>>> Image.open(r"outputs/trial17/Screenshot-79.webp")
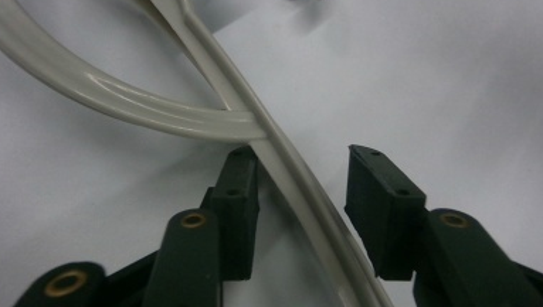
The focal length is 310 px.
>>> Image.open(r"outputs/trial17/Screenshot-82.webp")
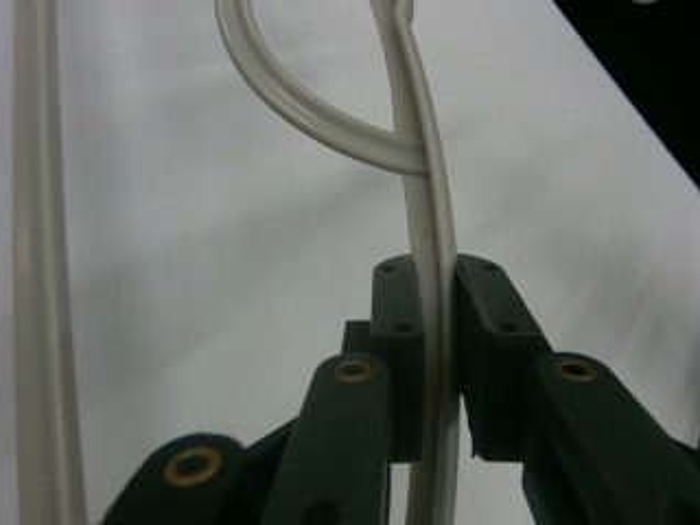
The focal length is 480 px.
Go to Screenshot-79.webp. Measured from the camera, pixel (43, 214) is 0.093m away.
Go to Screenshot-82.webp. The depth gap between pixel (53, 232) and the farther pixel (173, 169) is 0.028m.
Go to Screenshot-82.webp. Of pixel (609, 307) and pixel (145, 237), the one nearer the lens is pixel (145, 237).
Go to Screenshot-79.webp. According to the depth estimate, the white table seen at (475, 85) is 0.177m from the camera.
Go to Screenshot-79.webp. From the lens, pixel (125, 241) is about 0.098m away.
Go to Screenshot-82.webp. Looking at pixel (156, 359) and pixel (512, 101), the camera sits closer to pixel (156, 359).
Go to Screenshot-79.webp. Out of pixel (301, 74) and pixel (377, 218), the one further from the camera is pixel (301, 74).
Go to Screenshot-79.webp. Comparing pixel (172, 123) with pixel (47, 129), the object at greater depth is pixel (47, 129).
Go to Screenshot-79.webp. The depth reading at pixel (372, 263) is 0.079m.
